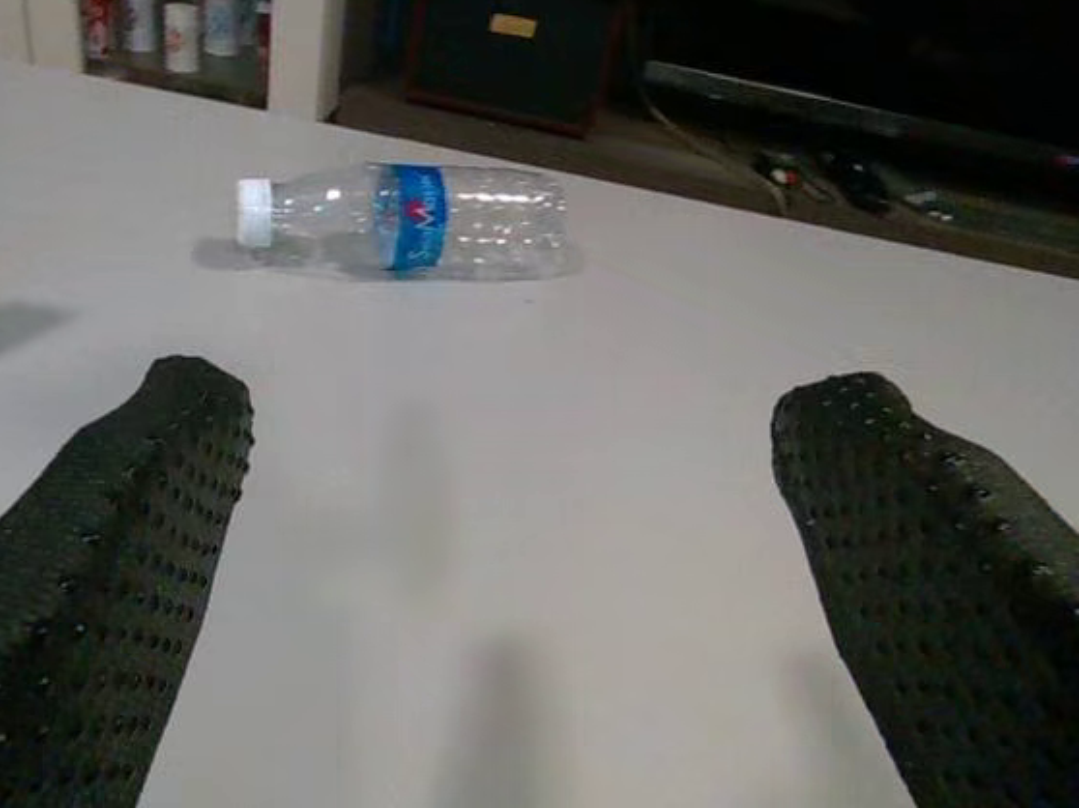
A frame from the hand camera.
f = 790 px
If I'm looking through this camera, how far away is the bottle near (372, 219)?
The camera is 36.1 centimeters from the bottle near (372, 219).
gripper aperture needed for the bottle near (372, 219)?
Just about 5.0 centimeters.
